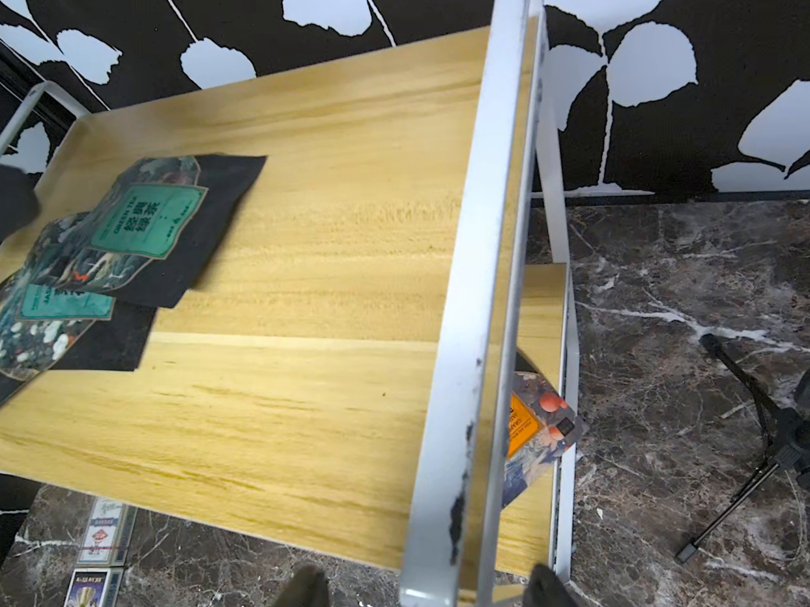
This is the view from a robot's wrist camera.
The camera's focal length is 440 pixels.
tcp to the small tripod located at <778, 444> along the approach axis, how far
0.189 metres
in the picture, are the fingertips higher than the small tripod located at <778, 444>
no
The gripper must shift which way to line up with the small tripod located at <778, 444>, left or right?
right
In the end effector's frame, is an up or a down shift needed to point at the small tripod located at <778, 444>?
down
